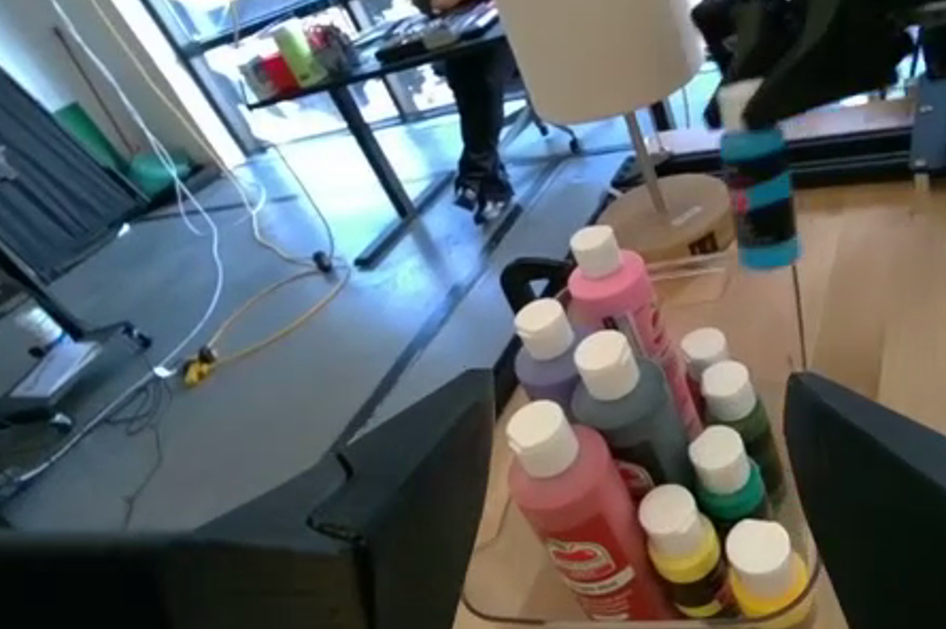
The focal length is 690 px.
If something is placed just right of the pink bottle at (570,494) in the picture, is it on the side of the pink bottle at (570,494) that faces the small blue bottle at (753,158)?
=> Yes.
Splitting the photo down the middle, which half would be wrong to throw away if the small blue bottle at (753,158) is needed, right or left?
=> Right.
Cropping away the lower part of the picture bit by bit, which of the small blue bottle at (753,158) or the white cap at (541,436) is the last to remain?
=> The small blue bottle.
